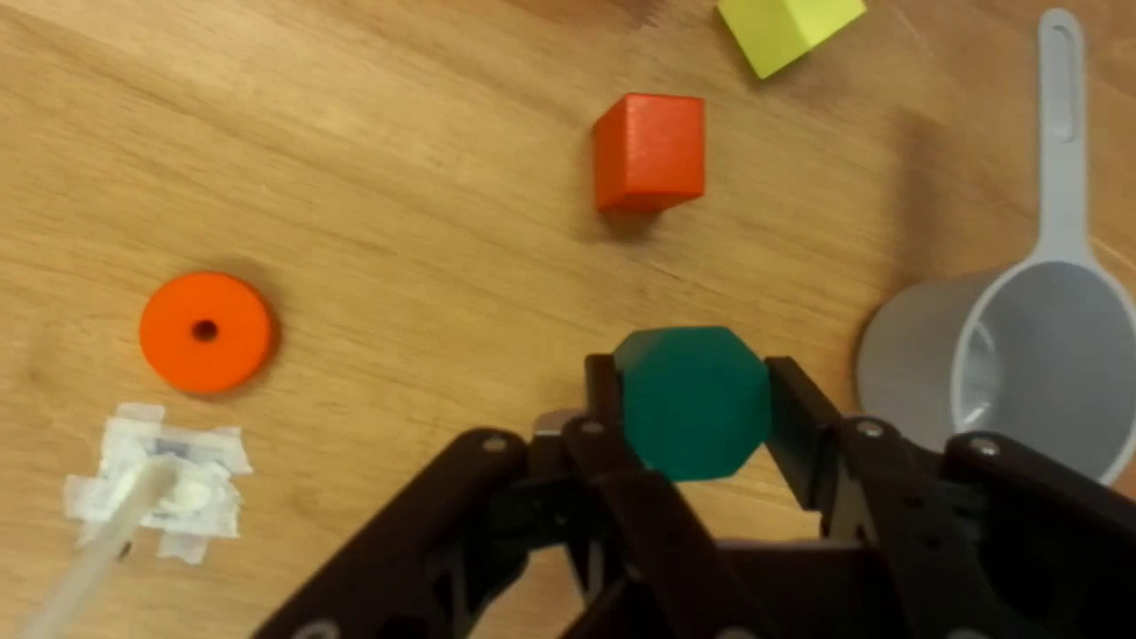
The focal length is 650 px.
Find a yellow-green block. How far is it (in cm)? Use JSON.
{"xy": [778, 27], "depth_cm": 23.4}
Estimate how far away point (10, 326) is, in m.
0.19
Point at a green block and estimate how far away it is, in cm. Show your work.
Pixel: (692, 371)
Edge pixels: (686, 328), (704, 479)
Size in the image = sqrt((704 - 686)^2 + (479 - 328)^2) = 152 px
True size: about 3.8 cm
Depth = focal length * true size / size in the image = 650 * 3.8 / 152 = 16.2 cm
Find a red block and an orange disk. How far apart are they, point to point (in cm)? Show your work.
Red block: at (649, 134), depth: about 20.7 cm
Orange disk: at (207, 338), depth: about 19.8 cm
Gap across the image: about 15.0 cm
Depth gap = 20.7 - 19.8 = 0.9 cm
Distance = sqrt(gap across the image^2 + depth gap^2) = sqrt(15.0^2 + 0.9^2) = 15.0 cm
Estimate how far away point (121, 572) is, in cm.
20.0
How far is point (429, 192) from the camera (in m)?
0.22
